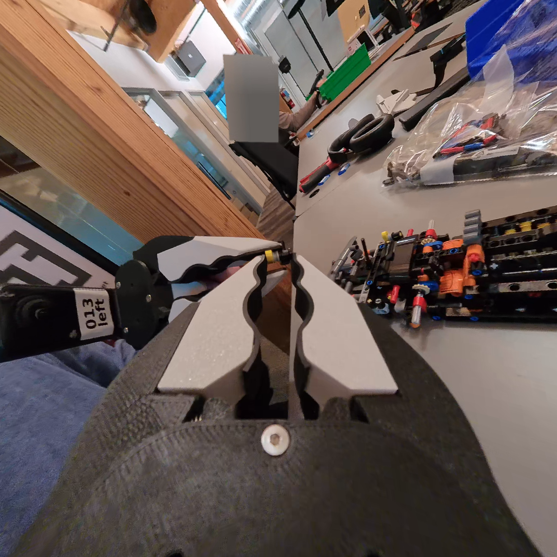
> Calculate the distance from the point at (x=159, y=329) to the point at (x=367, y=387). Use millimetres.
They're about 170 mm apart.
> I'm checking: the point at (x=135, y=228) further than 1000 mm from the camera? Return a boolean.
False
> Please identify which of the point at (x=401, y=296) and the point at (x=186, y=465) is nearest the camera.
The point at (x=186, y=465), by the look of it.
> So is the point at (x=367, y=387) further from the camera than 30 mm, would you say? Return a boolean.
True
> How far off is the point at (x=293, y=159) from whoever took this picture? Use millimetres.
1149 mm from the camera.
